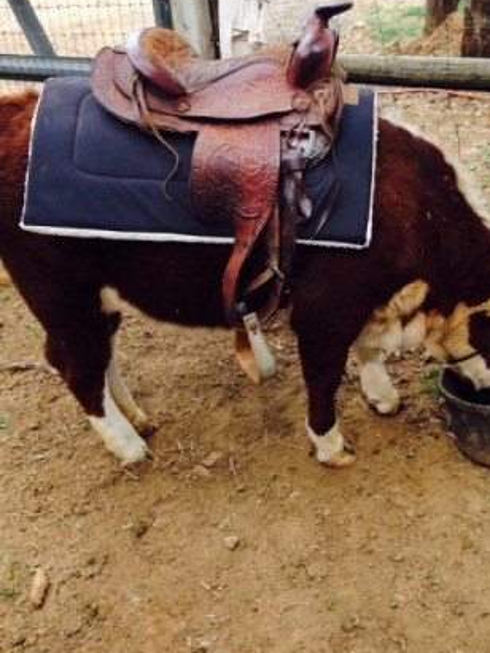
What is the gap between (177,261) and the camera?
326 cm

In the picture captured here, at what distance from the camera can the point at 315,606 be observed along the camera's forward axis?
3.06m

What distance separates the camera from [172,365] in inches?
178

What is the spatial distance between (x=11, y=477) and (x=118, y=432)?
57cm

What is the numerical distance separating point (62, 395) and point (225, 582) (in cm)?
162

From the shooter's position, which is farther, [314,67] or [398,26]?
[398,26]

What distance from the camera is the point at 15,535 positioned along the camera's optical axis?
11.7 ft

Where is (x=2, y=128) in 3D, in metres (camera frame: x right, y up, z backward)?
(-0.97, 0.80, -3.33)

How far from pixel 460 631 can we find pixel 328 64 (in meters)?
2.10

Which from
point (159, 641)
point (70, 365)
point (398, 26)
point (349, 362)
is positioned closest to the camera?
point (159, 641)

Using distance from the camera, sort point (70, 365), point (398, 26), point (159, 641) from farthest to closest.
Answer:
point (398, 26) > point (70, 365) > point (159, 641)

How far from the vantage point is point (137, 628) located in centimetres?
309

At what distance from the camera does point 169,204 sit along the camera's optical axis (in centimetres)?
308

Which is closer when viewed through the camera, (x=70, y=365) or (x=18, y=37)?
(x=70, y=365)

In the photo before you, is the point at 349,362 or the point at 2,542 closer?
the point at 2,542

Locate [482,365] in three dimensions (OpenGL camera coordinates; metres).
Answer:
(0.99, -0.16, -3.39)

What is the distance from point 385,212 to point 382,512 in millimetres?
1239

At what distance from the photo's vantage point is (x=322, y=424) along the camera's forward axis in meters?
3.58

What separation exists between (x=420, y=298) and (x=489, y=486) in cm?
85

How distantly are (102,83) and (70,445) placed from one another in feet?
5.81

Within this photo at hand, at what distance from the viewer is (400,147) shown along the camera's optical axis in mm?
3189

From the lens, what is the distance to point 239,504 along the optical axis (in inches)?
141

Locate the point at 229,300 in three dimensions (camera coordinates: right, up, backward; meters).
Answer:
(-0.06, 0.10, -3.15)
